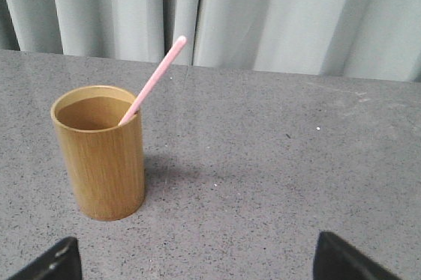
[request] Tell me if the bamboo holder located at [100, 153] is wider than 200 mm. Reply YES or NO.
[reply] NO
[request] The bamboo holder located at [100, 153] length in millimetres? A rough figure will do. Use a full sentence.
[reply] Tip to tip, the bamboo holder located at [100, 153] measures about 148 mm.
[request] Distance between the bamboo holder located at [100, 153] and the pale pink chopstick located at [154, 78] please
[millimetres] A rough figure will do. Use a full sentence.
[reply] As the crow flies, the bamboo holder located at [100, 153] to the pale pink chopstick located at [154, 78] is 88 mm.
